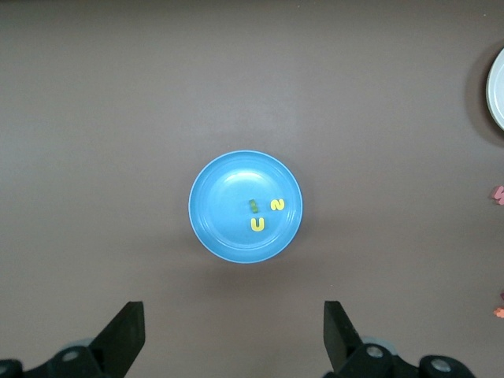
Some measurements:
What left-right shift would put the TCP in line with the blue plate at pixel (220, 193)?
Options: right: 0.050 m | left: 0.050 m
left: 0.050 m
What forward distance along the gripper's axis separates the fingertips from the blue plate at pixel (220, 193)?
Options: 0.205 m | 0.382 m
0.382 m
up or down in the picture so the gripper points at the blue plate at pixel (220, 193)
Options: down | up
up
